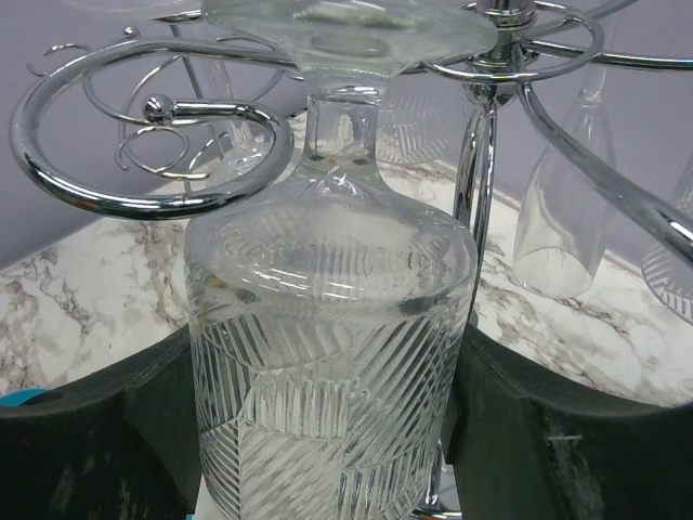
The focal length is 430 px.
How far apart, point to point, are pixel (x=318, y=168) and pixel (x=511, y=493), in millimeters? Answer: The distance is about 77 mm.
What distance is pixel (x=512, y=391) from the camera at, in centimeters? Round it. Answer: I'd estimate 8 cm.
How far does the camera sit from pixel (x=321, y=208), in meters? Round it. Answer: Around 0.09 m.
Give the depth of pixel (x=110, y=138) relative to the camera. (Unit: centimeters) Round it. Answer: The depth is 60 cm.
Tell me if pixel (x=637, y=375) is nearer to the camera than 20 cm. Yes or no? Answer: no
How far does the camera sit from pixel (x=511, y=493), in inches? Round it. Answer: The camera is 3 in from pixel (x=511, y=493).
